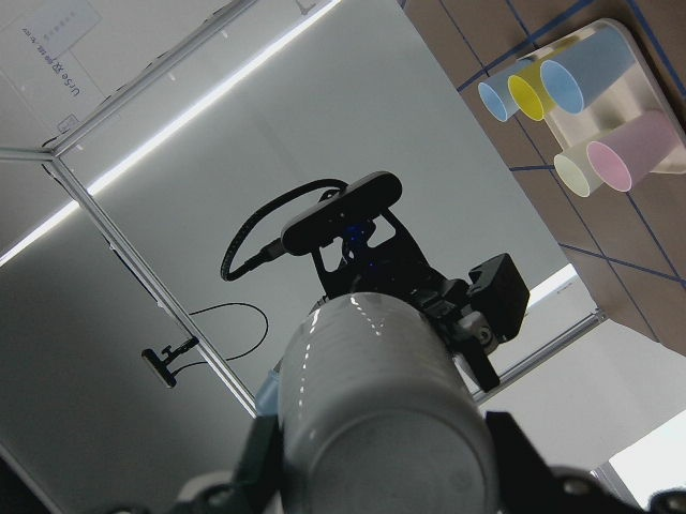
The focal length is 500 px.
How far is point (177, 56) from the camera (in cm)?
122.6
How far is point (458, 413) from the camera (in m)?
0.12
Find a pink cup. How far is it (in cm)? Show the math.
Position in the image: (629, 152)
Edges: (621, 125), (647, 172)
Size in pixels = √((647 − 621)² + (172 − 125)²) = 54 px
Real size ≈ 6.6 cm
Distance = focal length × real size ÷ size in pixels = 500 × 6.6 ÷ 54 = 61.1 cm
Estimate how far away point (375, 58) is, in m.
2.27
